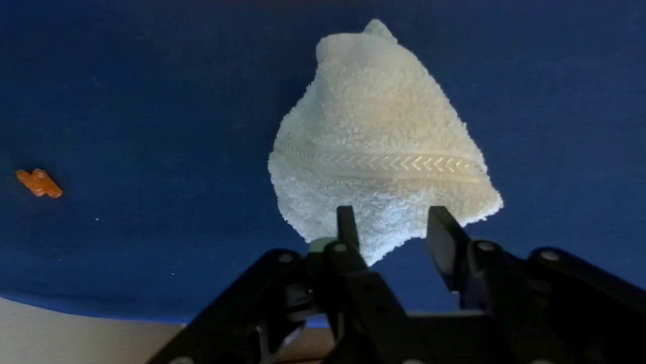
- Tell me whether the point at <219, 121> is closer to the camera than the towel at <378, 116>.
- No
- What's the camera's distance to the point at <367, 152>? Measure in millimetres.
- Around 178 mm.
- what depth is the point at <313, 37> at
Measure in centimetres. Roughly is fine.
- The depth is 29 cm.
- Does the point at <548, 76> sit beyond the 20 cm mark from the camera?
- Yes
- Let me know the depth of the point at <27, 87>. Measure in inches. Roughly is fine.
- Depth: 13 in.
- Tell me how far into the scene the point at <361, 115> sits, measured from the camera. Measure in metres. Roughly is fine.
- 0.18 m, roughly.
